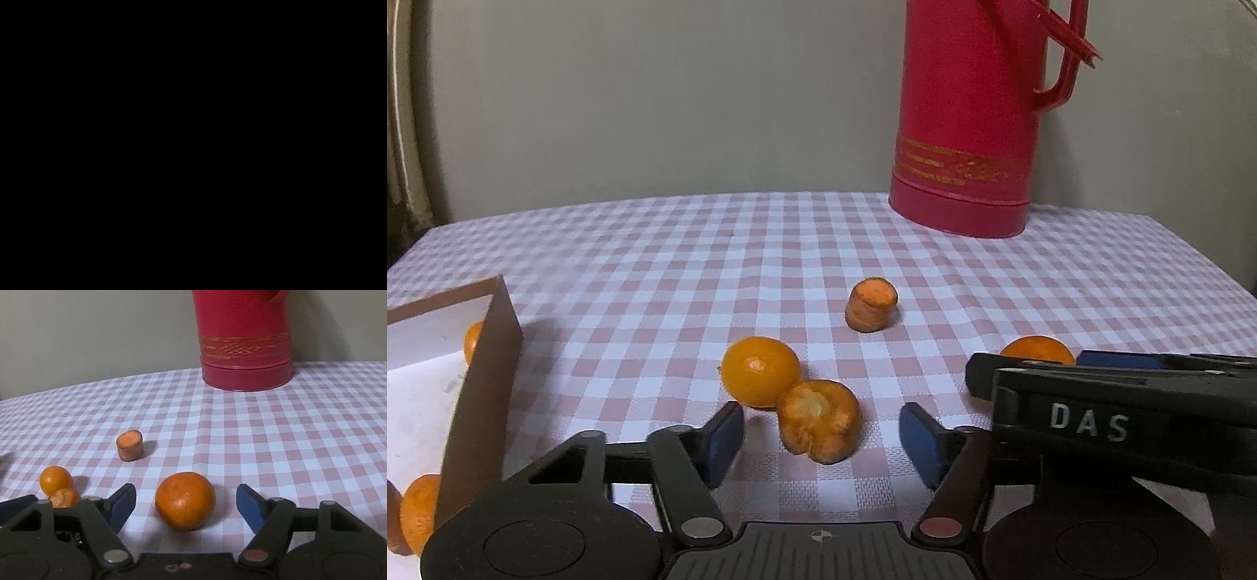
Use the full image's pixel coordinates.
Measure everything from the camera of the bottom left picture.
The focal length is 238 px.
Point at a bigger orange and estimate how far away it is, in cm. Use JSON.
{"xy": [185, 500], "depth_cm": 14.3}
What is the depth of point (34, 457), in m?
0.27
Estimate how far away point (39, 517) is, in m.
0.07
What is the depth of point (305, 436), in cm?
22.5
